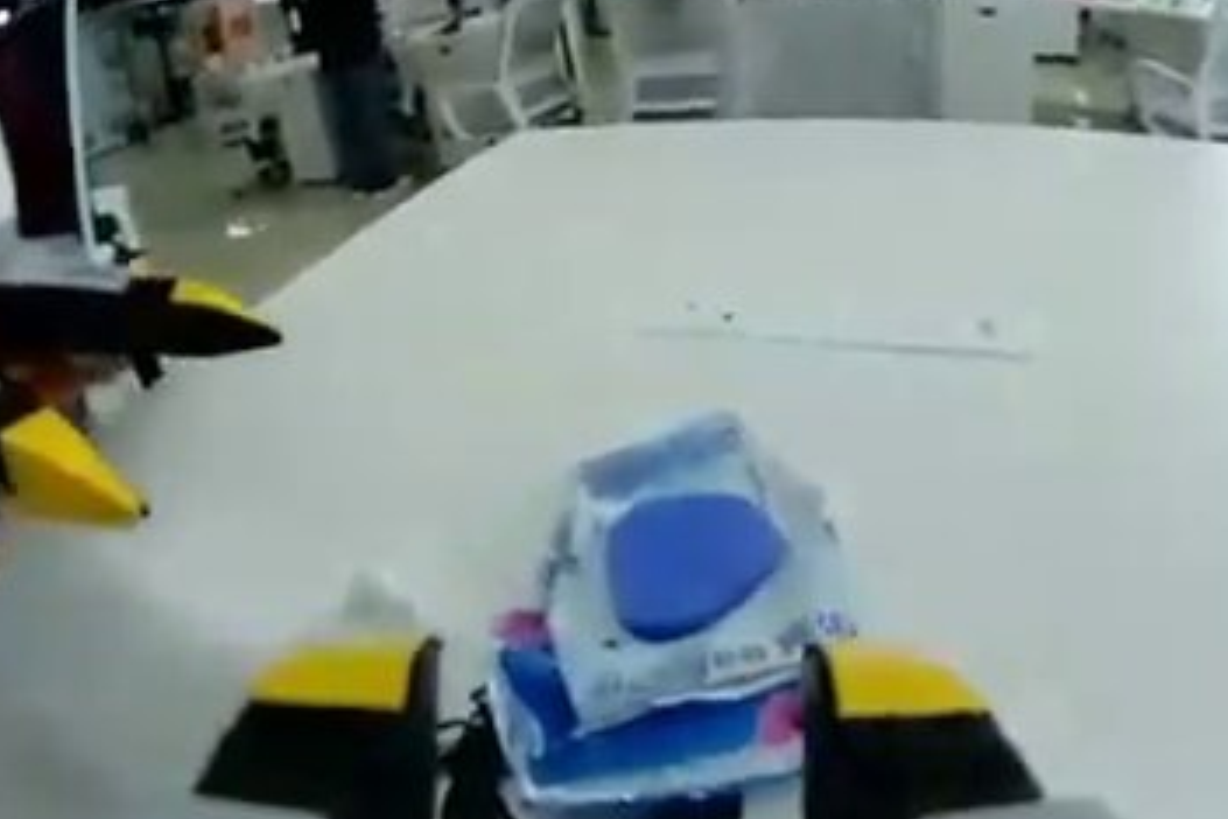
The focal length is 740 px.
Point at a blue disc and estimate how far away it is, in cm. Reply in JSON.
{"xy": [690, 558], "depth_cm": 29.2}
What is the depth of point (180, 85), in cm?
495.3
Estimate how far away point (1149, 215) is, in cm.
59.9
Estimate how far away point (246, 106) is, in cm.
425.4
